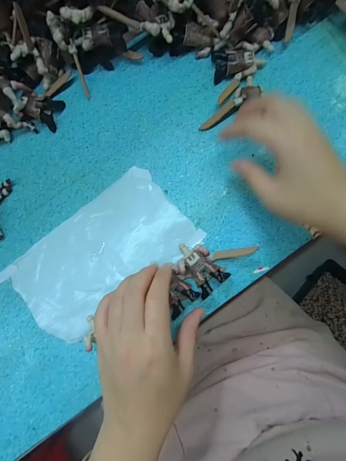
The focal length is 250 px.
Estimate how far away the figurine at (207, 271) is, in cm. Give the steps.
Edges: (183, 244), (220, 283)
True size ≈ 5.7 cm
Size in the image = √((220 − 183)² + (283 − 244)²) = 54 px
Depth = focal length × true size / size in the image = 250 × 5.7 / 54 = 26.4 cm
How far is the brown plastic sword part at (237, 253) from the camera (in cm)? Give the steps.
Edges: (210, 256), (257, 249)
True size ≈ 5.1 cm
Size in the image = √((257 − 210)² + (256 − 249)²) = 48 px
Depth = focal length × true size / size in the image = 250 × 5.1 / 48 = 26.6 cm
